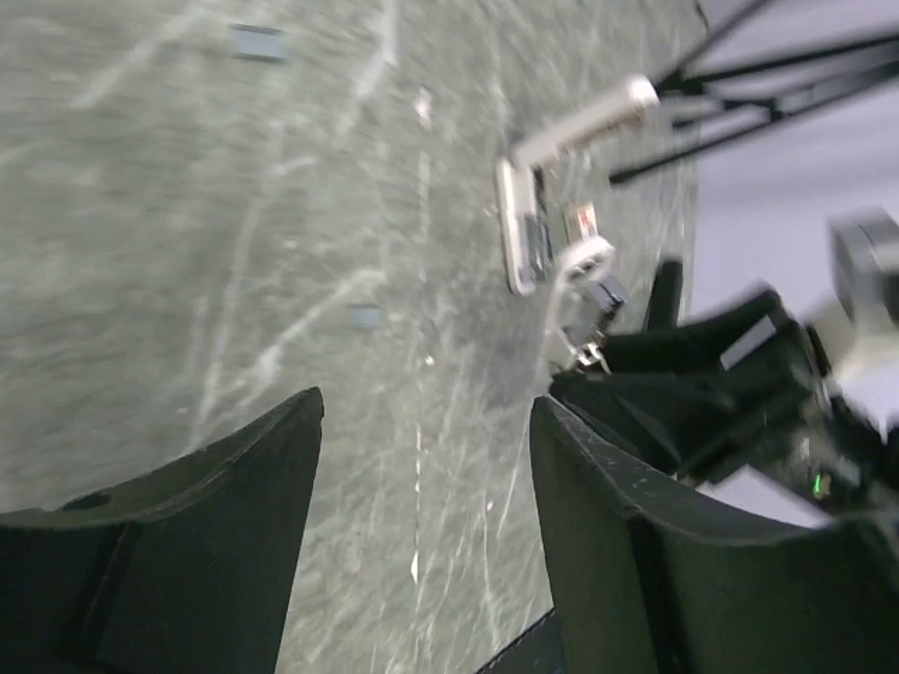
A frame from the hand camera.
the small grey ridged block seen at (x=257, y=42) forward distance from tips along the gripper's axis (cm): 19.0
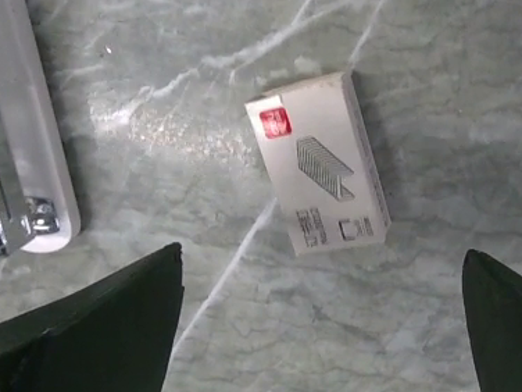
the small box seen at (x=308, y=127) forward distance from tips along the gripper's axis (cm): 3.8
